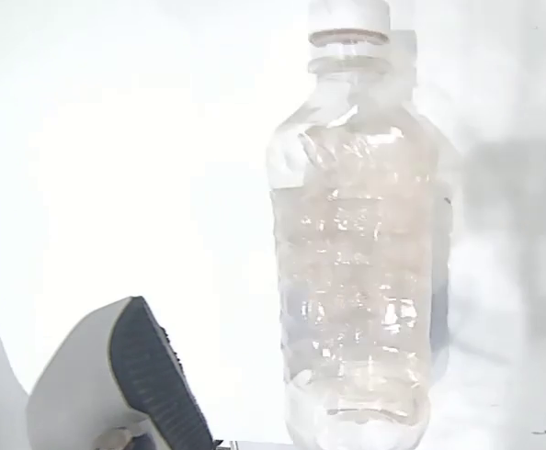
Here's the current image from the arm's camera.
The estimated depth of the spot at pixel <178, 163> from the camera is 24.8 cm.
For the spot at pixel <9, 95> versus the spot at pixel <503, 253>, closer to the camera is the spot at pixel <503, 253>.
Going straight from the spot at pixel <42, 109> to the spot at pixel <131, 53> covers 6.4 cm.
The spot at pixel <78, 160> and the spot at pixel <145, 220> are 4.8 cm apart.
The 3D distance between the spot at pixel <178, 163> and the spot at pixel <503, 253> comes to 16.8 cm.
